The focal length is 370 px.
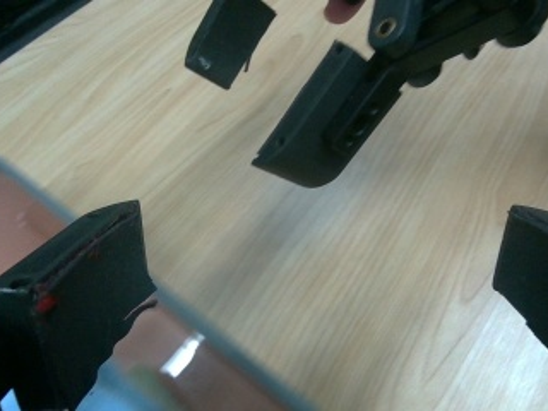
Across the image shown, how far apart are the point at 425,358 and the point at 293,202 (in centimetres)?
12.4

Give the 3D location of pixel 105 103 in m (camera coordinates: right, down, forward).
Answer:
(-0.151, -0.091, 0.337)

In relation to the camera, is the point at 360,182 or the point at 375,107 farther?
the point at 360,182

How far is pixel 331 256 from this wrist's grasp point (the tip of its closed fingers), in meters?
0.124

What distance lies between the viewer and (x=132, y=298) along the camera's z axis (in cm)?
7.6

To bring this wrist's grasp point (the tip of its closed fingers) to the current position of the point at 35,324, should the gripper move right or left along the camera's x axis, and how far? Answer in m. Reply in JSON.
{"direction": "left", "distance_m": 0.047}

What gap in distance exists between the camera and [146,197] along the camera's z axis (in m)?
0.276

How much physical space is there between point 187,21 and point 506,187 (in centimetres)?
33.6

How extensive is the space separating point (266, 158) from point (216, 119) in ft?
0.718

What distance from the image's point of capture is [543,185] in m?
0.238

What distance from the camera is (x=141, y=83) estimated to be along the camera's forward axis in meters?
0.345

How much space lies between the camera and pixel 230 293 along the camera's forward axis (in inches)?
9.01

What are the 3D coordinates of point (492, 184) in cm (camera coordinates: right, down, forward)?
(14.6, -1.4, 24.3)

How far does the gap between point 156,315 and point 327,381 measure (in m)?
0.106

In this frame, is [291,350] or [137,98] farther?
[137,98]

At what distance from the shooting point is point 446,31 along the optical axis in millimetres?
84

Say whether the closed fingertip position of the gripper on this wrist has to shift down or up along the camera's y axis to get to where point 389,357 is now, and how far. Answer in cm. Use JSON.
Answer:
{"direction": "down", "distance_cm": 7.4}

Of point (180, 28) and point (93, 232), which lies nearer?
point (93, 232)

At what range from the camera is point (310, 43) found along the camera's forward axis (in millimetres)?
342

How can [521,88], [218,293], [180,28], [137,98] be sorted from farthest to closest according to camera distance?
1. [180,28]
2. [137,98]
3. [521,88]
4. [218,293]

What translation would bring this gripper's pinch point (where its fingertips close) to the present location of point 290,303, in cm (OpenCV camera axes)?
(-0.4, 5.1, 10.7)

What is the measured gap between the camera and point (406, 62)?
0.296 feet

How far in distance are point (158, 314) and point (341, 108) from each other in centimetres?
17.9

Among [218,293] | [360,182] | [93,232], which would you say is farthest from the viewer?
[360,182]

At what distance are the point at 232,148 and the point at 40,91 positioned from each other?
0.697 feet

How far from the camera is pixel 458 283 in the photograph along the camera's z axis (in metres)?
0.213

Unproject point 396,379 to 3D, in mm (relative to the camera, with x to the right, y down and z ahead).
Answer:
(64, 91, 192)
